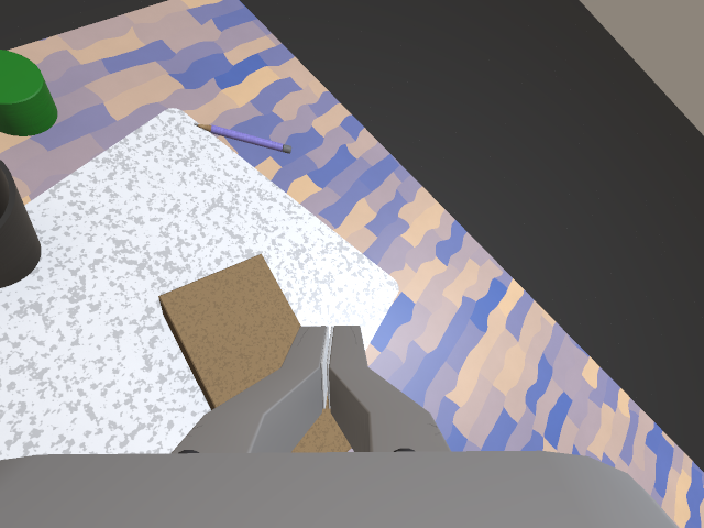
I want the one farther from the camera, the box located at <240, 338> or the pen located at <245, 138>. the pen
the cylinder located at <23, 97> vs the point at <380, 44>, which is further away the point at <380, 44>
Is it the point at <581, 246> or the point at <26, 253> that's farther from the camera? the point at <581, 246>
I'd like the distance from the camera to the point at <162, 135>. 14.6 inches
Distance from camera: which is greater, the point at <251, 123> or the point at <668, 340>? the point at <668, 340>
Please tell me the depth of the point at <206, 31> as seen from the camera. 17.2 inches
